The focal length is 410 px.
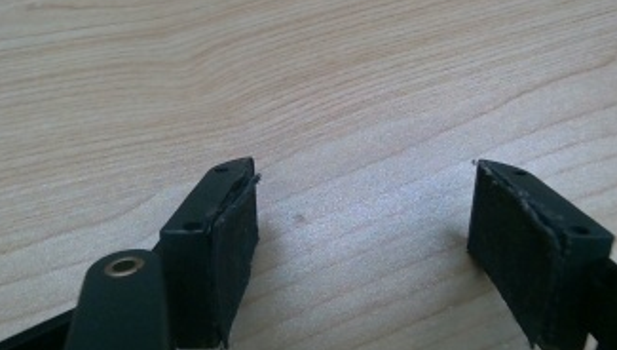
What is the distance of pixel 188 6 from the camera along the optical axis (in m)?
0.155

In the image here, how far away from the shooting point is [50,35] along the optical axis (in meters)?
0.150

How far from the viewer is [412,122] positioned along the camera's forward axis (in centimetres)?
12.6

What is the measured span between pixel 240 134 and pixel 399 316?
69 millimetres

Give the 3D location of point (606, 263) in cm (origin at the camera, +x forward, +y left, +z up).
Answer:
(6.1, -4.6, -1.4)

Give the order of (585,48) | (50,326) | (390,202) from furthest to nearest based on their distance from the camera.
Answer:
(585,48) → (390,202) → (50,326)

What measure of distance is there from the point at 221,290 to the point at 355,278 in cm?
4.2

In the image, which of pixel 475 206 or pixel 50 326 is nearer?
pixel 50 326

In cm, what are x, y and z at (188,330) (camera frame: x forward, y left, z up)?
(7.1, 2.0, -2.6)

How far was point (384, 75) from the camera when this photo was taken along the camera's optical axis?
0.445 feet

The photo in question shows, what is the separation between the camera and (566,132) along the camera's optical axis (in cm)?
12.2

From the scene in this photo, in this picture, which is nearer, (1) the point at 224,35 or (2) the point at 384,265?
(2) the point at 384,265

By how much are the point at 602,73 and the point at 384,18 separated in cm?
7.6

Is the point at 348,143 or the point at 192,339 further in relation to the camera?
the point at 348,143

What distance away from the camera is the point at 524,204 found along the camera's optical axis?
2.84 inches

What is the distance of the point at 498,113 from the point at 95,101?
0.419 feet

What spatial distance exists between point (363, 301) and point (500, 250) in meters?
0.036

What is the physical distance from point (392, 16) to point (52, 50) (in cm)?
12.1

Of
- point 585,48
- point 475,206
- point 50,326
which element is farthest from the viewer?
point 585,48

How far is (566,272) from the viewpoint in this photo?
0.064m

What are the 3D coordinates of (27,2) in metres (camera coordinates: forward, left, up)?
(0.159, 0.107, 0.066)

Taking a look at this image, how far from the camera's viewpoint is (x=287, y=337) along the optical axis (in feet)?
0.319

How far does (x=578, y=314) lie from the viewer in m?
0.066
